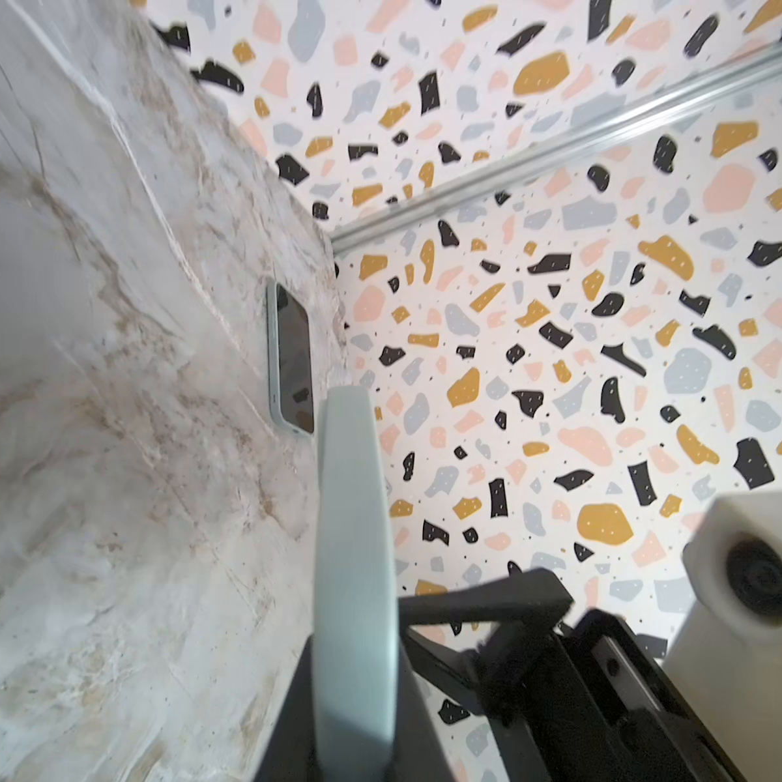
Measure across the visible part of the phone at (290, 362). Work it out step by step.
True span ~ 14.6 cm
Edge pixels: (287, 290), (293, 429)
Apparent span = sqrt((293 - 287)**2 + (429 - 290)**2) = 139 px
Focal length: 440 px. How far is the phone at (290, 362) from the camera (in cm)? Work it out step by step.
Depth = focal length * true span / apparent span = 440 * 14.6 / 139 = 46.2 cm
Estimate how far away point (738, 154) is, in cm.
57.6
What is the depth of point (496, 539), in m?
0.640
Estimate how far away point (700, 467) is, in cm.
57.2
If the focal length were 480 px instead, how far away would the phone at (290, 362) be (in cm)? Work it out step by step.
Depth = focal length * true span / apparent span = 480 * 14.6 / 139 = 50.4 cm
